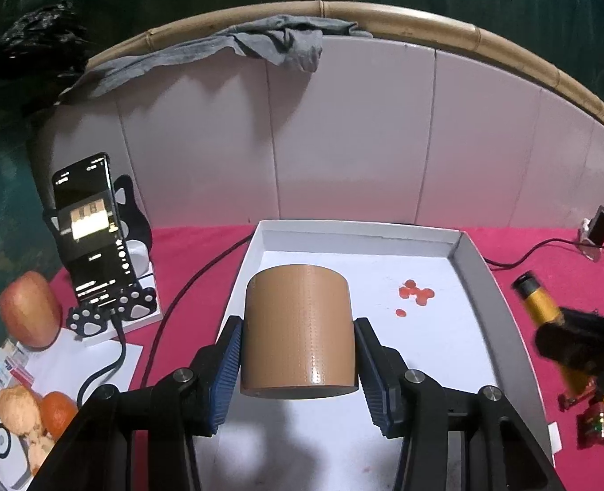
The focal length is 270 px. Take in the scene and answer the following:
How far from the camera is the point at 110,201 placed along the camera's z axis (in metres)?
0.223

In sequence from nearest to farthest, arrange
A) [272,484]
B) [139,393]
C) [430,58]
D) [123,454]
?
[123,454]
[139,393]
[272,484]
[430,58]

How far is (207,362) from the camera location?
0.080 metres

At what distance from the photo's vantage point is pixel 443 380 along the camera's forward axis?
18.8 centimetres

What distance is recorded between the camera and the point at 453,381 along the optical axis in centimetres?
18.6

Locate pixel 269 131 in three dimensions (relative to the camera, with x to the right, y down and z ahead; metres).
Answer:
(-0.037, -0.133, 0.297)

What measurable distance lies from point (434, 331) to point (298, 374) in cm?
19.9

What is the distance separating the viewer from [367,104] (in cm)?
27.9

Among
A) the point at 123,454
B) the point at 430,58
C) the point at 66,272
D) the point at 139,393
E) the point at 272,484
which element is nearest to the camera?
the point at 123,454

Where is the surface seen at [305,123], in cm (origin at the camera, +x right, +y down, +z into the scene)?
(0.5, -14.0, 29.3)

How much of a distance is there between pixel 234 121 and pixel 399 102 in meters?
0.195

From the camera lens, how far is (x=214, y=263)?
0.311 metres

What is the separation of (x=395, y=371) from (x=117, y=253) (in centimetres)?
25.6

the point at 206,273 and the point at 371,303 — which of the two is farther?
the point at 206,273

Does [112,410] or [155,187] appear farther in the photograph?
[155,187]

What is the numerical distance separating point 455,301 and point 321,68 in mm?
292

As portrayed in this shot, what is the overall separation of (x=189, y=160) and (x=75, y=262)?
184mm

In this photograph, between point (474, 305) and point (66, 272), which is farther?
point (66, 272)

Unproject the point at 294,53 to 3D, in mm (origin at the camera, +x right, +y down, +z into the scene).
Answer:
(-6, -192, 224)

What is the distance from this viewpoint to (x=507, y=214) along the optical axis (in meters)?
0.359

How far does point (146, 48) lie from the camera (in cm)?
23.0

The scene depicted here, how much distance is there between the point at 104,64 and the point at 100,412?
0.376m

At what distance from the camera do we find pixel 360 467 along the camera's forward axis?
139 millimetres
